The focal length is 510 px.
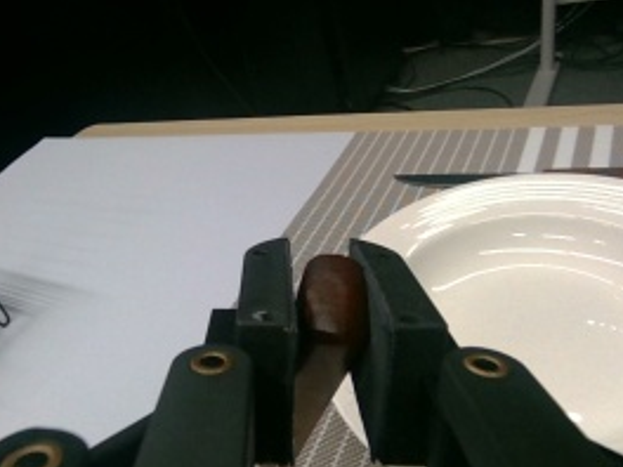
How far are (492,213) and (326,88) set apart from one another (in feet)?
4.888

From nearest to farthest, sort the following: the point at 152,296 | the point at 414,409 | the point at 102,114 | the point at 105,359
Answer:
the point at 414,409
the point at 105,359
the point at 152,296
the point at 102,114

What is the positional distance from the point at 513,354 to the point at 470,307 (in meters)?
0.036

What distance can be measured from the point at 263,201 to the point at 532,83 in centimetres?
177.6

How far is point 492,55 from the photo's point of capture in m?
2.164

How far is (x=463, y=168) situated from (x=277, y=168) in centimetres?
16.8

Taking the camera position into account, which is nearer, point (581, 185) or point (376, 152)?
point (581, 185)

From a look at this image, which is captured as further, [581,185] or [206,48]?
[206,48]

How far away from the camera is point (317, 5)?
156.1 cm

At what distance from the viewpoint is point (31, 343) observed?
372 millimetres

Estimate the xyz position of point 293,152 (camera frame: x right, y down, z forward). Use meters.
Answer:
(-0.019, -0.079, 0.503)

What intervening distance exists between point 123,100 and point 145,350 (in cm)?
137.0

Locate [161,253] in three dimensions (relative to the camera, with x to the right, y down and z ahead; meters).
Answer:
(-0.126, 0.017, 0.421)

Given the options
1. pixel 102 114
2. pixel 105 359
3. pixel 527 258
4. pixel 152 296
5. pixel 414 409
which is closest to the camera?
pixel 414 409

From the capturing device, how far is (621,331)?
0.262m

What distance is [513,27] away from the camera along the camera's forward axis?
2199mm

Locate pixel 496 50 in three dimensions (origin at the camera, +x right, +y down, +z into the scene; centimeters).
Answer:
(75.5, -75.3, 219.3)

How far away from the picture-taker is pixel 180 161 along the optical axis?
1.816 feet

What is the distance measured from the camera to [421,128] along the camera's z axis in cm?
47.9

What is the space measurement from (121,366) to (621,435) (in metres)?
0.277

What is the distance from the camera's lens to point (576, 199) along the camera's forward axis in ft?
0.999

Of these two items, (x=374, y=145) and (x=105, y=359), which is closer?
(x=105, y=359)

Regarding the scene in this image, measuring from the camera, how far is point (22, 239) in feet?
1.656
